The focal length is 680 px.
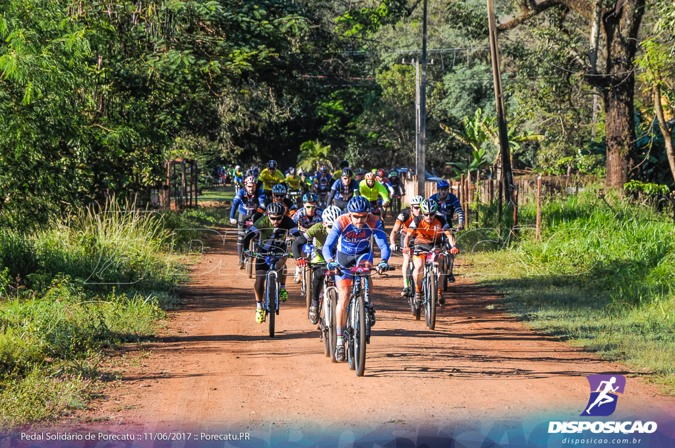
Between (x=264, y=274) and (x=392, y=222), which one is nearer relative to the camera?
(x=264, y=274)

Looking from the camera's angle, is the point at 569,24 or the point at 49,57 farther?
the point at 569,24

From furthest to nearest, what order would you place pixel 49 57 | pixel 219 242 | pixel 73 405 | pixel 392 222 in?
pixel 392 222 > pixel 219 242 > pixel 49 57 > pixel 73 405

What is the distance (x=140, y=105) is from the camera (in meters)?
17.0

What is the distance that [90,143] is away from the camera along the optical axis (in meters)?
14.7

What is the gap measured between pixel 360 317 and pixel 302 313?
424 centimetres

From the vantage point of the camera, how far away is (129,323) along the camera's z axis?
33.2ft

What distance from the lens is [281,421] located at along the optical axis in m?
6.21

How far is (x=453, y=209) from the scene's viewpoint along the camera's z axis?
1269 centimetres

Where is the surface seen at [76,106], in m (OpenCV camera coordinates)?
(-4.50, -2.02, 11.63)

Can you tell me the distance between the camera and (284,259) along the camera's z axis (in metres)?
10.1

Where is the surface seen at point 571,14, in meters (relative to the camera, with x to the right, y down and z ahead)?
(11.46, -10.26, 33.16)

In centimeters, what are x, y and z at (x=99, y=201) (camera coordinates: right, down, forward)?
(-589, -56, 1675)

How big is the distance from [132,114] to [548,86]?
12.7 m

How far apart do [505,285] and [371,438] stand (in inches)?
348

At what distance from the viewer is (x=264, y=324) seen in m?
10.6

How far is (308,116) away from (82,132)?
130 feet

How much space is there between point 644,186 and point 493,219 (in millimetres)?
4152

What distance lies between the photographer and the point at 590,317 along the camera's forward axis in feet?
35.9

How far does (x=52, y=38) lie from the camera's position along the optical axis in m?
10.2

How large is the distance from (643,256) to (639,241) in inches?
37.7

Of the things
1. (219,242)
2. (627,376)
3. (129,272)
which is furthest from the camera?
(219,242)
